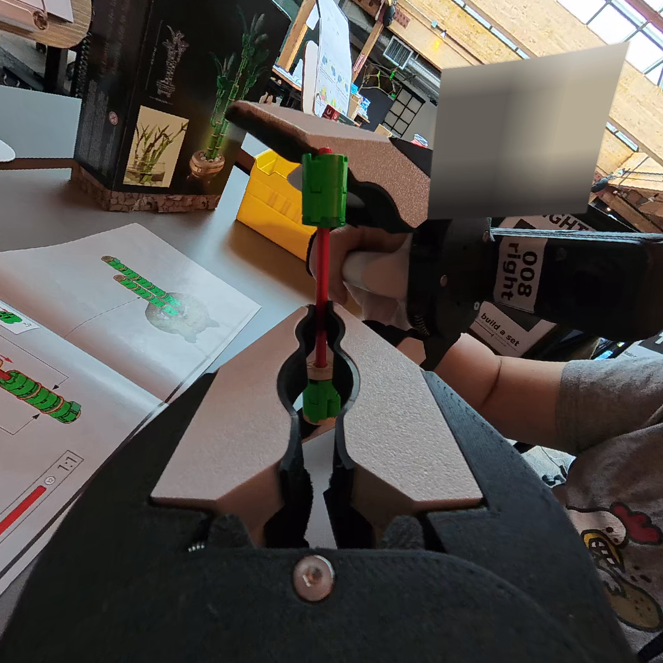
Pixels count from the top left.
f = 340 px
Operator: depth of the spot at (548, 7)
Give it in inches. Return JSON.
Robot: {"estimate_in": 184}
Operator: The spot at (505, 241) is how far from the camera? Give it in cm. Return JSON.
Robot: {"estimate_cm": 20}
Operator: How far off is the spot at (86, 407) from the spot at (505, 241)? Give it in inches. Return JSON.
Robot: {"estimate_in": 11}
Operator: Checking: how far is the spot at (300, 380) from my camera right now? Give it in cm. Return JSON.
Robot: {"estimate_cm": 11}
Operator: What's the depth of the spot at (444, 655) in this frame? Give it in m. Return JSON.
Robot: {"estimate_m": 0.04}
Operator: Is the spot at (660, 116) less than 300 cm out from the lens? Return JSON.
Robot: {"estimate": false}
